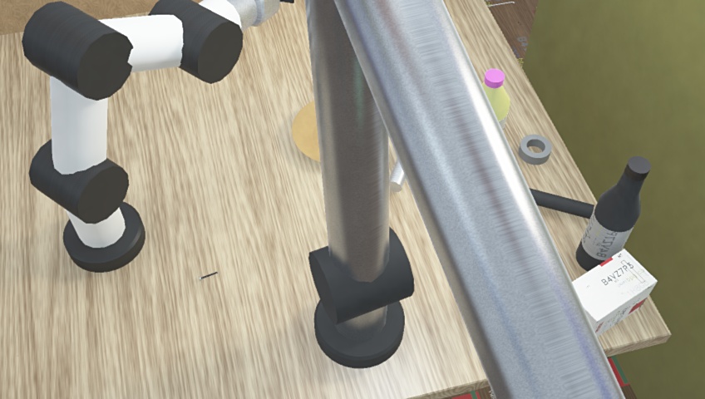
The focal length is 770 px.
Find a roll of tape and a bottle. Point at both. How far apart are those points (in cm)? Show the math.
Roll of tape: at (534, 156), depth ≈ 130.9 cm
Bottle: at (613, 216), depth ≈ 108.0 cm
Difference across the image ≈ 11.2 cm
Depth difference = 130.9 − 108.0 = 22.9 cm
Straight-line distance = √(difference across the image² + depth difference²) = √(11.2² + 22.9²) = 25.5 cm
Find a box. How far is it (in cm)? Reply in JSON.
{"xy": [613, 290], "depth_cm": 108.5}
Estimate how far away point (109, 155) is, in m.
1.33
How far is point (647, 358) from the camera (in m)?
1.67
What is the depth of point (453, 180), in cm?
51.4
